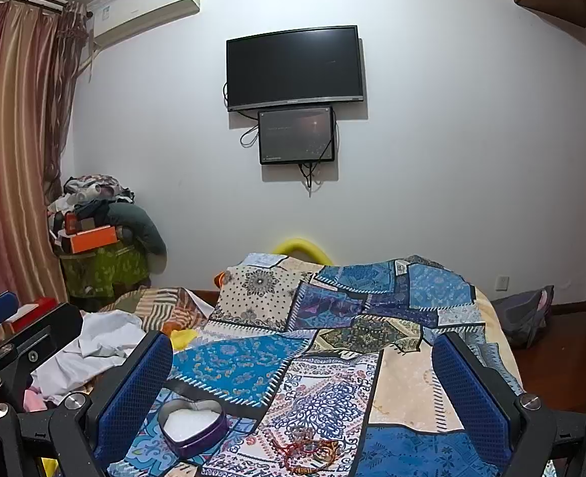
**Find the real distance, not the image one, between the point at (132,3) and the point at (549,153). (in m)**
2.83 m

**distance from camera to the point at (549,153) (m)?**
It's 1.34 m away.

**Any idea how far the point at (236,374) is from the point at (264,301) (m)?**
Approximately 0.34 m.

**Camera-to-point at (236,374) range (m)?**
Roughly 0.52 m.

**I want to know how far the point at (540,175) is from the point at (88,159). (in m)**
Approximately 3.03 m.

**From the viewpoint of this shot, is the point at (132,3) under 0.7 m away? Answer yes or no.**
no

